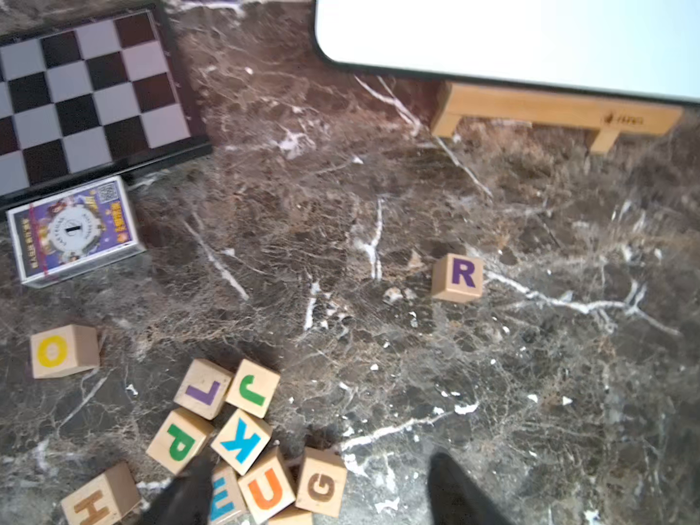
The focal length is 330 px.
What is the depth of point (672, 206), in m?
0.31
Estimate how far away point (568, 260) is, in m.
0.30
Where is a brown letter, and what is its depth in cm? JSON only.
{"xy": [321, 495], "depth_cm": 21.8}
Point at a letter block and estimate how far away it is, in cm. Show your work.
Location: (107, 497)
Edge pixels: (86, 482), (114, 523)
Span in pixels = sqrt((114 - 86)^2 + (523 - 482)^2) = 50 px
Physical span ≈ 3.0 cm
Distance from the camera = focal length * physical span / span in pixels = 330 * 3.0 / 50 = 19.8 cm
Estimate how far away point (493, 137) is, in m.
0.32
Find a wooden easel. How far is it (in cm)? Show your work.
Location: (610, 116)
Edge pixels: (439, 107), (665, 132)
Span in pixels = sqrt((665 - 439)^2 + (132 - 107)^2) = 227 px
Physical span ≈ 19.3 cm
Distance from the camera = focal length * physical span / span in pixels = 330 * 19.3 / 227 = 28.1 cm
